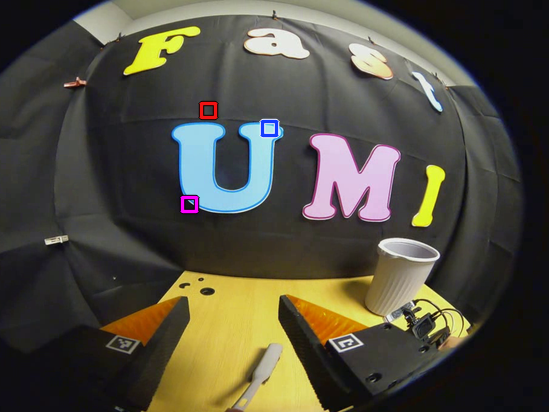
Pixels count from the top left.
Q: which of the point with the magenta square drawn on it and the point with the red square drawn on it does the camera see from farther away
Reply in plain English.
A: The point with the magenta square drawn on it is the farther one.
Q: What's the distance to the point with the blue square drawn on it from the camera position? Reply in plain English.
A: About 521 mm.
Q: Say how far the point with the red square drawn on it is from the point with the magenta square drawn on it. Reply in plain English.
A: The distance is about 334 mm.
